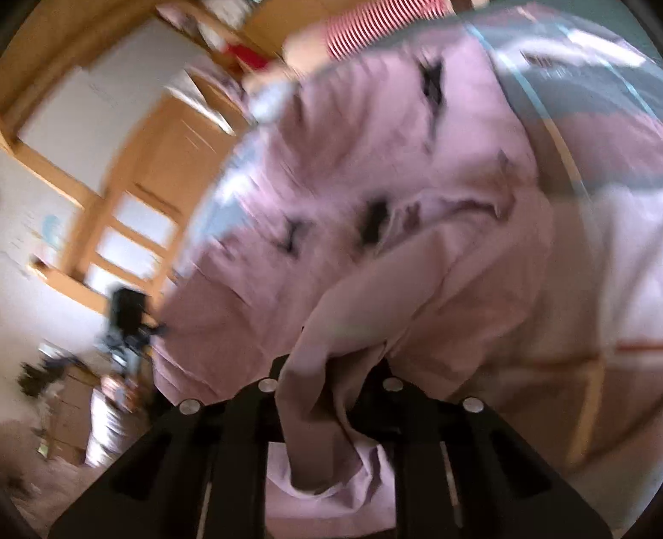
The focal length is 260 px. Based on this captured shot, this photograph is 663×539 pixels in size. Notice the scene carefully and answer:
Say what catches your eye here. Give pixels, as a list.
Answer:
- red-and-white striped plush toy (369,27)
- pink garment (420,211)
- striped bedspread (625,254)

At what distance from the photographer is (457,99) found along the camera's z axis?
266mm

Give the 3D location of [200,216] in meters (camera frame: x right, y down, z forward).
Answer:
(-0.525, -0.212, 0.948)

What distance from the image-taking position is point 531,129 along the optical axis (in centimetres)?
21.2

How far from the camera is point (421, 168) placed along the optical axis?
10.70 inches

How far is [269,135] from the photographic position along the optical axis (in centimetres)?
34.2

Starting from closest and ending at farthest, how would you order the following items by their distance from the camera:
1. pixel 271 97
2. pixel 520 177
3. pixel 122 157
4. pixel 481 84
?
pixel 520 177 → pixel 481 84 → pixel 122 157 → pixel 271 97

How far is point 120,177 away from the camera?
700 millimetres

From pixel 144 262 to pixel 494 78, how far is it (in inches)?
43.33

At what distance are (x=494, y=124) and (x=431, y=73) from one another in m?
0.145

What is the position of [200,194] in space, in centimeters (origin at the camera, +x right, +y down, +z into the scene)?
(-53.1, -30.5, 94.6)

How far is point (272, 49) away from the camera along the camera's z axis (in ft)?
3.534

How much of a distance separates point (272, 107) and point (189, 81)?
428 mm

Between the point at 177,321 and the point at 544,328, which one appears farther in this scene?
the point at 177,321

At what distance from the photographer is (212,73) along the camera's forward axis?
0.888m

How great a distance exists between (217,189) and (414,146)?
93.8 centimetres

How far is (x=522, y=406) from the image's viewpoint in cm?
12.4
